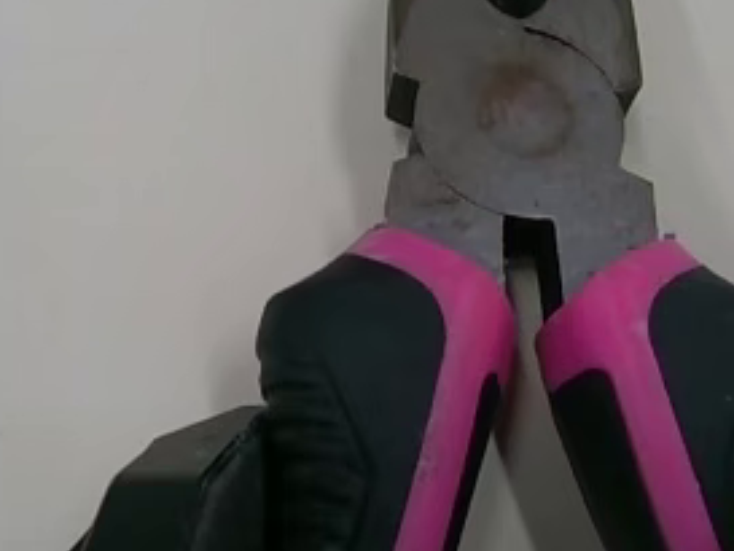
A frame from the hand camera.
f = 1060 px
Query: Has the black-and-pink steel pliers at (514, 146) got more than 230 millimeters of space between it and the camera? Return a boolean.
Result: False
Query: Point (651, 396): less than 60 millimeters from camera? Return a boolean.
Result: False
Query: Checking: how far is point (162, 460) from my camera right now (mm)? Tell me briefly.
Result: About 83 millimeters.
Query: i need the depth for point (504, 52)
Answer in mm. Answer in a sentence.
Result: It's 104 millimeters away.
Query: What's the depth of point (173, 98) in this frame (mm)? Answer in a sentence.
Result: I'd estimate 117 millimeters.
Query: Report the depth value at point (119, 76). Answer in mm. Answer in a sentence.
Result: The depth is 118 millimeters.
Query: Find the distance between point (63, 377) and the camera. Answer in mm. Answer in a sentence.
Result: It's about 103 millimeters away.
